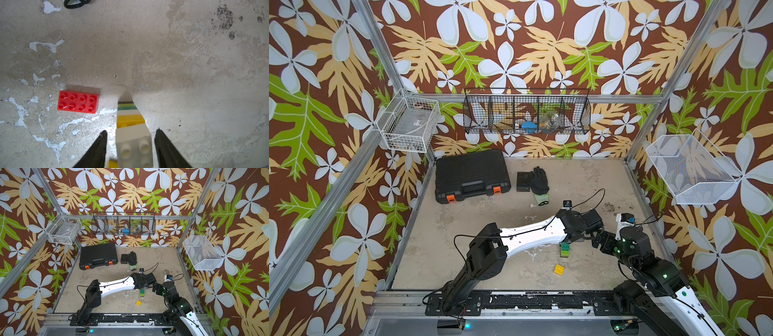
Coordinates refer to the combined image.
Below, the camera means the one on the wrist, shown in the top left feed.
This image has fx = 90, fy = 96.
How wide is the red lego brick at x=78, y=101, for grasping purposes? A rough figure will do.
around 3 centimetres

